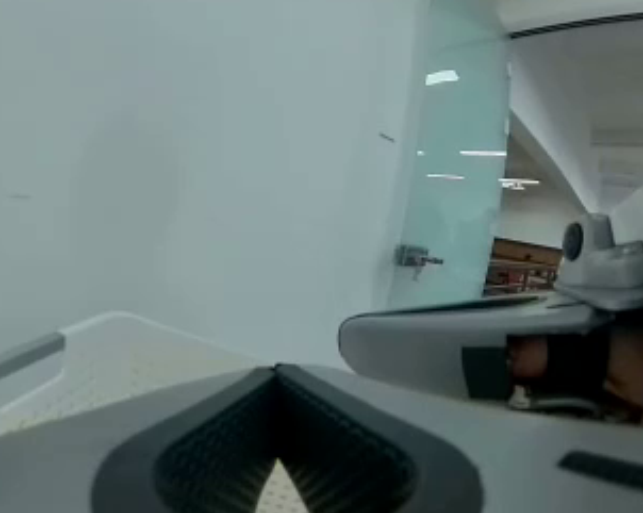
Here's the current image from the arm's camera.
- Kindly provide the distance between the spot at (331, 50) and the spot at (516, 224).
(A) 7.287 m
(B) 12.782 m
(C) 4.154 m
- C
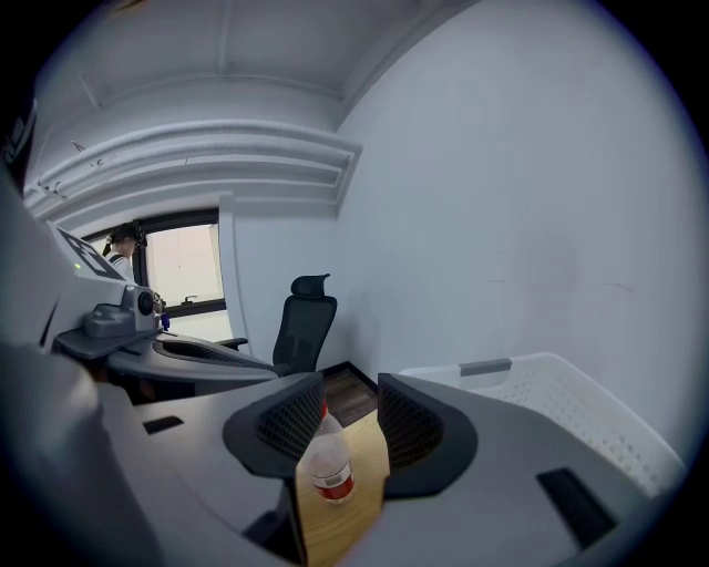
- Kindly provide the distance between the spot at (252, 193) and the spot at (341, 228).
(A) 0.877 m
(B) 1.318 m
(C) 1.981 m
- A
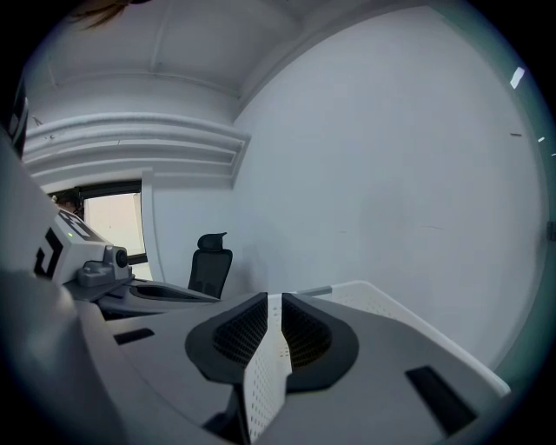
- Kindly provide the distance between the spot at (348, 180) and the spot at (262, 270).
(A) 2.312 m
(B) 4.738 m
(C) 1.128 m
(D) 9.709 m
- C
